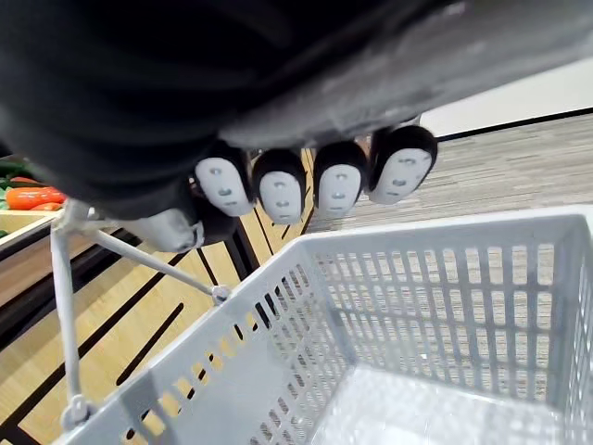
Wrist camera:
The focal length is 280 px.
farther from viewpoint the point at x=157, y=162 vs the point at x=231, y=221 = the point at x=231, y=221
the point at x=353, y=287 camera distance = 310 millimeters
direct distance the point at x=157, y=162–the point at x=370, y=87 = 51 millimeters
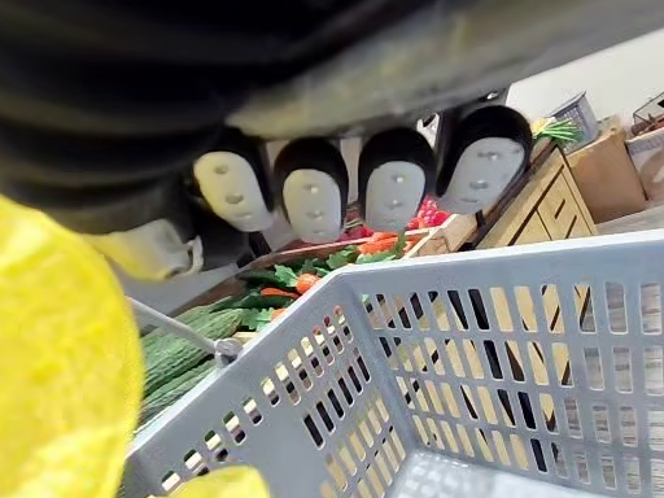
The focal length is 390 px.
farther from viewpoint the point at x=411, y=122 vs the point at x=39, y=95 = the point at x=411, y=122
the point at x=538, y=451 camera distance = 306 millimeters
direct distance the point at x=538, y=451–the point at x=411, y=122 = 325 millimeters
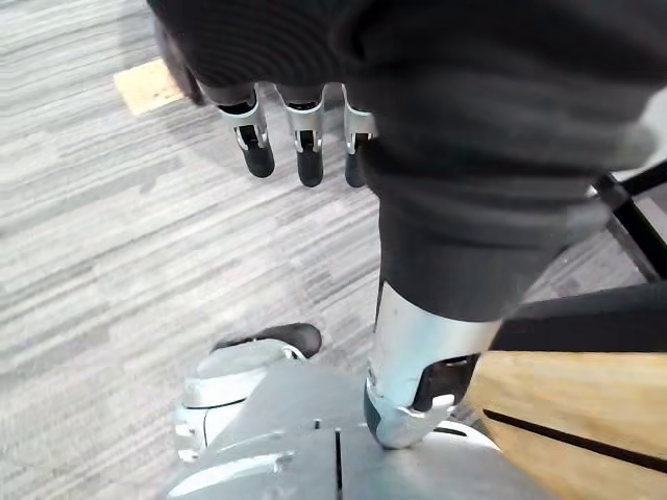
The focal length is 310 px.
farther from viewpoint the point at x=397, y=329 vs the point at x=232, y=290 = the point at x=232, y=290
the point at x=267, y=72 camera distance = 79 millimeters
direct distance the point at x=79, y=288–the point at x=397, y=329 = 686 millimeters
